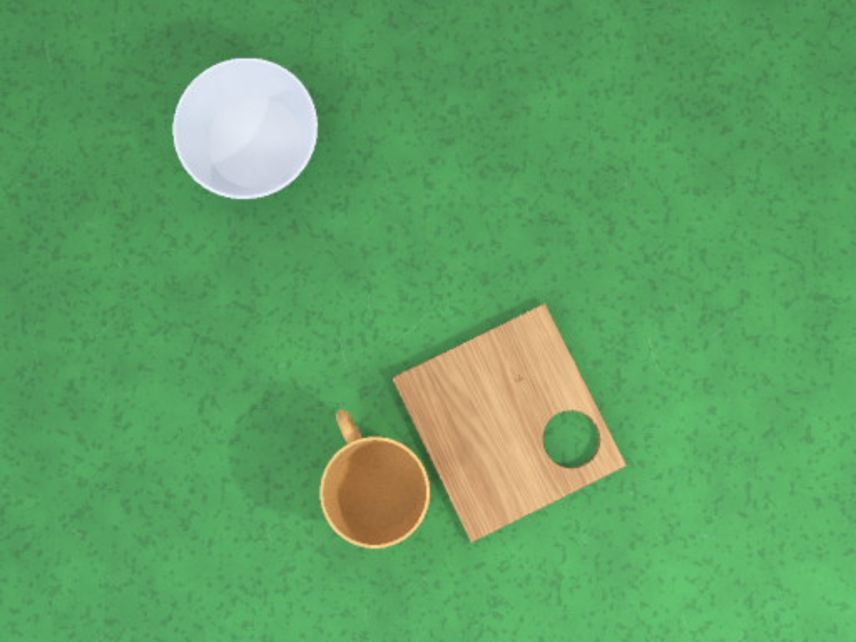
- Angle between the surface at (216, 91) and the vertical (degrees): 24°
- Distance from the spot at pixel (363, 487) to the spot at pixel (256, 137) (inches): 13.6 inches
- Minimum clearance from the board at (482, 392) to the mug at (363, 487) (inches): 0.4 inches
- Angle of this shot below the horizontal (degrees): 84°
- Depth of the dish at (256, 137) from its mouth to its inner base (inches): 1.7 inches
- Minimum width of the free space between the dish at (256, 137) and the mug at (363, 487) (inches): 8.0 inches
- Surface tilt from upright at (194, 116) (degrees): 23°
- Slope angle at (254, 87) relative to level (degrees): 64°
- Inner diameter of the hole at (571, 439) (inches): 2.1 inches
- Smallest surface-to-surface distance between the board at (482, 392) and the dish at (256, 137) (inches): 7.9 inches
